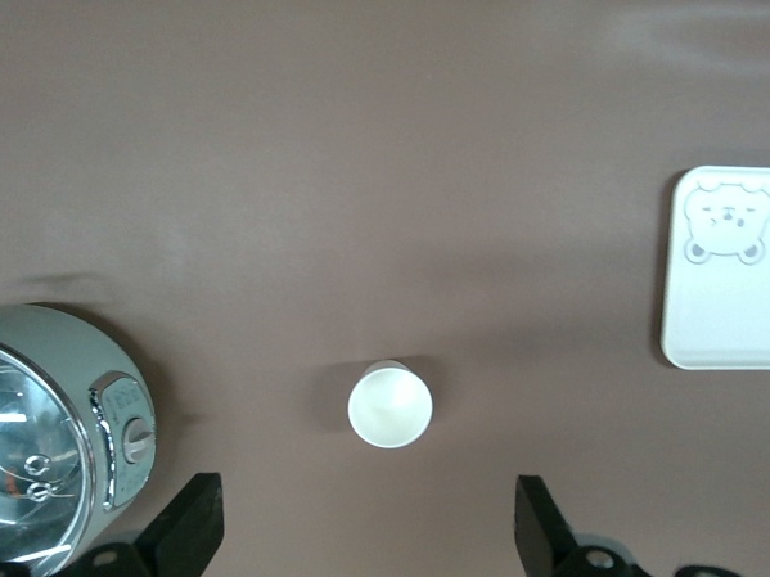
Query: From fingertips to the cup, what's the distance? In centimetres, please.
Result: ~37.1 cm
